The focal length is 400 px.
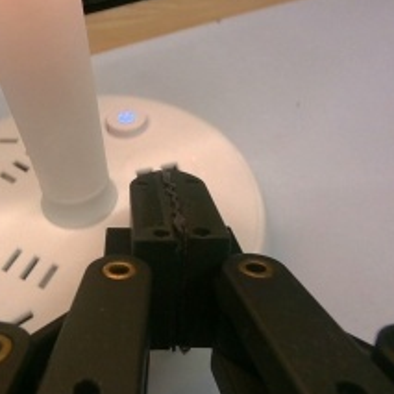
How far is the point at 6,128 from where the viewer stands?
14.6cm

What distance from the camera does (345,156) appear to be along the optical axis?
18.7cm

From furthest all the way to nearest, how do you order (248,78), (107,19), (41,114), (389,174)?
1. (107,19)
2. (248,78)
3. (389,174)
4. (41,114)

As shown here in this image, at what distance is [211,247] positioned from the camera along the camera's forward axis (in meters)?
0.079

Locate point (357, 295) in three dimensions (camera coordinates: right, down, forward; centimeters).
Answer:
(5.2, 3.2, 14.4)

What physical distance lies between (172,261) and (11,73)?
0.052 m

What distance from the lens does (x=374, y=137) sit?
0.195 meters

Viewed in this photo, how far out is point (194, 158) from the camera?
140 millimetres

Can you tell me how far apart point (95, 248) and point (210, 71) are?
14.5cm

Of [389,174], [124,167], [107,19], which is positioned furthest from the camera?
[107,19]

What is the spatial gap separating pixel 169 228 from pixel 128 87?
0.151m

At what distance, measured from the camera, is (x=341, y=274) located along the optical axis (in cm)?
14.9

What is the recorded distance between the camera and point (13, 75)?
80 mm

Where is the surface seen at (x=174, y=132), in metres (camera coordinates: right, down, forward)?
(-0.009, -0.024, 0.148)

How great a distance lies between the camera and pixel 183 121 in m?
0.152

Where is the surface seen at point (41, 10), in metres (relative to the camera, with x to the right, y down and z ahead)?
(-0.029, -0.035, 0.071)

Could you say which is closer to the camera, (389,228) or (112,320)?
(112,320)

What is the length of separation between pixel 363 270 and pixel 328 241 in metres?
0.015

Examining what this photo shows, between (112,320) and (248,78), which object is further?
(248,78)

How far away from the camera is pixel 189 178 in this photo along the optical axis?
109mm

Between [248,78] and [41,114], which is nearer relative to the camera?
[41,114]

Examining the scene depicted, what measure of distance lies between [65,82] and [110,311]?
52 mm
